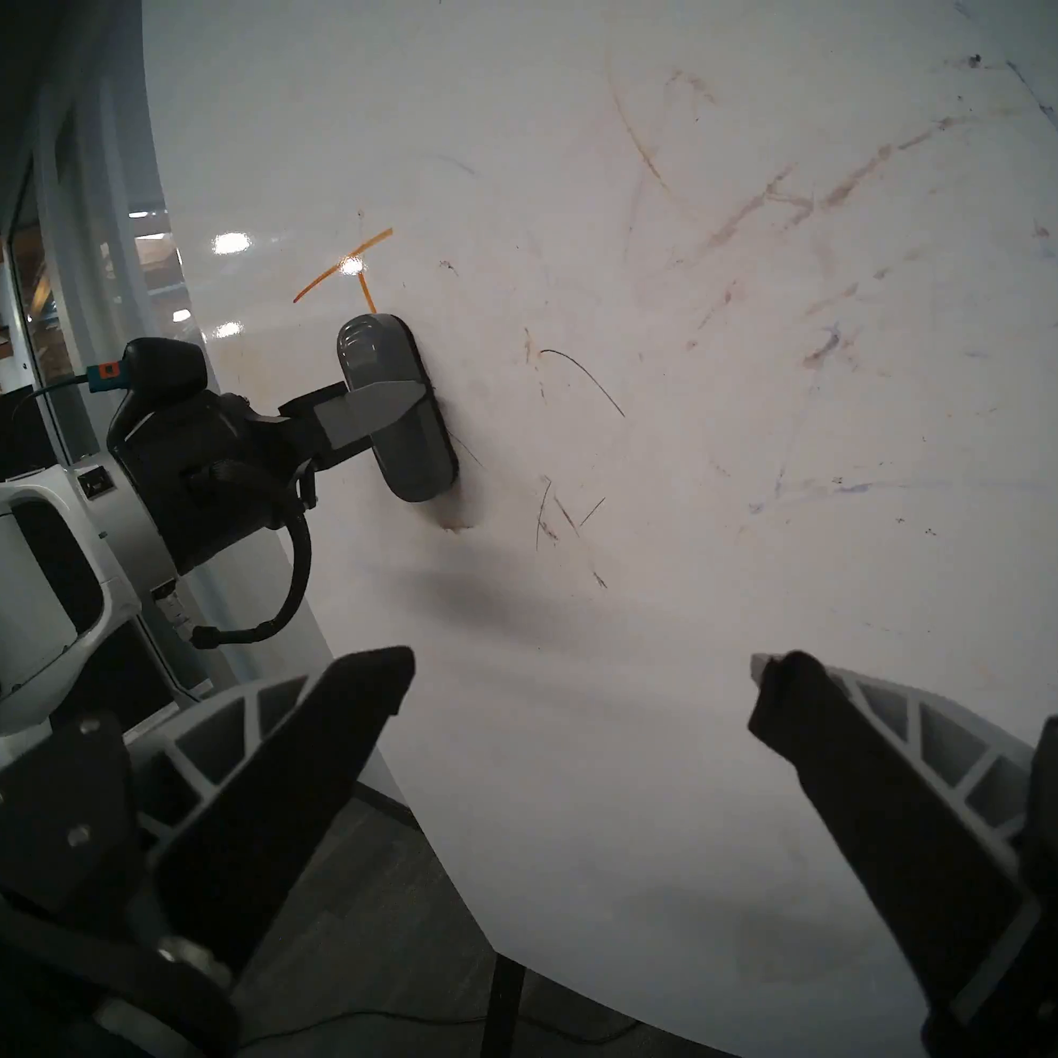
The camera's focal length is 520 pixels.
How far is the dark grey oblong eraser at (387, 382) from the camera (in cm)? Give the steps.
Real size ≈ 12.3 cm
Opposite edges: (362, 314), (432, 498)
Size in pixels = √((432 − 362)² + (498 − 314)²) = 197 px
Distance from the camera = focal length × real size / size in pixels = 520 × 12.3 / 197 = 32.5 cm
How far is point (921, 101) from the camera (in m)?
0.155
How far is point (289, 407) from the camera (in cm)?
24.8
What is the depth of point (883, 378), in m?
0.206
